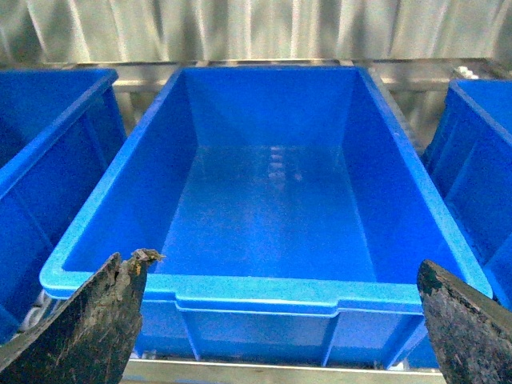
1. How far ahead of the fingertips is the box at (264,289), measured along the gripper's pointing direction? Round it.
10 centimetres
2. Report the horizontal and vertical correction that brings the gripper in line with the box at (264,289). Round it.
left by 0 centimetres; down by 11 centimetres
